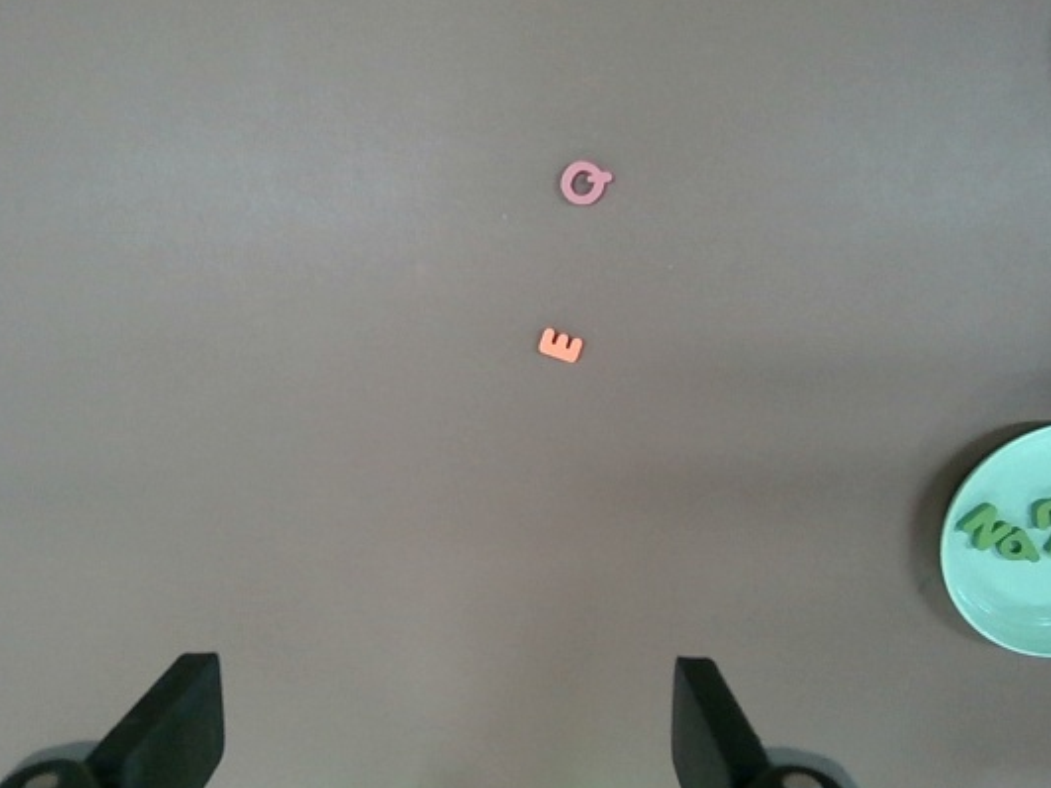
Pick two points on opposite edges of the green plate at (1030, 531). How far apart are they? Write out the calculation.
True span ≈ 18.7 cm
Endpoints: (1030, 432), (1030, 654)
Span in pixels = 654 - 432 = 222 px
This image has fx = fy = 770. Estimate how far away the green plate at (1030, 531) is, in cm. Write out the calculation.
Distance from the camera = focal length × true span / span in pixels = 770 × 18.7 / 222 = 64.9 cm
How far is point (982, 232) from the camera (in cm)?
58.8
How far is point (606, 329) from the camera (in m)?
0.619
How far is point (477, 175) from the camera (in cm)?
60.1
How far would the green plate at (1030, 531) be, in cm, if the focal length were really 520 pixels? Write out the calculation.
Distance from the camera = focal length × true span / span in pixels = 520 × 18.7 / 222 = 43.8 cm
